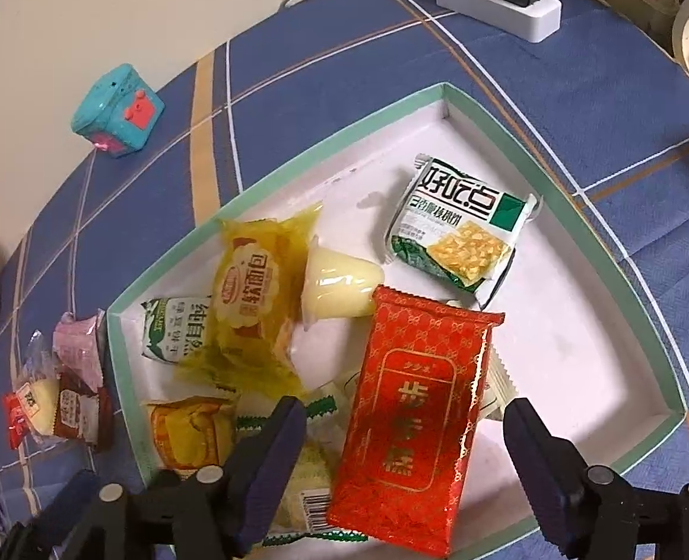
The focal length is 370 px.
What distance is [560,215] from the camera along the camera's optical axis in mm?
157

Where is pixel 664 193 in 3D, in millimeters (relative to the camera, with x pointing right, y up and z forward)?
(192, 58, 154)

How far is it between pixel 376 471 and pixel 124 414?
0.176 meters

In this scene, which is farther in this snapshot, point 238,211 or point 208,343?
point 238,211

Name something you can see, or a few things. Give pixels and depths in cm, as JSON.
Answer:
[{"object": "power strip", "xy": [499, 3], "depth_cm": 21.6}, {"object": "red packet", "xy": [416, 422], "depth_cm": 13.9}]

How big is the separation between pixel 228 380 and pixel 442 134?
19.5cm

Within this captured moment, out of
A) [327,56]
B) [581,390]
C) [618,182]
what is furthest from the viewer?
[327,56]

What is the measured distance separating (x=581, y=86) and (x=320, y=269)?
22.7 centimetres

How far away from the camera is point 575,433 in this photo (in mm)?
137

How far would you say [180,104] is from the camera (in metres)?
0.347

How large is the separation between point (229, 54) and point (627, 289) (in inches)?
17.22

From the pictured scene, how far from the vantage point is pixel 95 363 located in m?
0.241

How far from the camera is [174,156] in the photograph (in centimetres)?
30.8

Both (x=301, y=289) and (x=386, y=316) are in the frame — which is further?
(x=301, y=289)

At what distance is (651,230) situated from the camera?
0.152m

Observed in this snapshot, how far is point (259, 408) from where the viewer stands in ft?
0.628

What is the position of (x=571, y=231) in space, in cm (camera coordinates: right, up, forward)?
(11.1, 2.6, 15.4)

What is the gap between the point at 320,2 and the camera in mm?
335
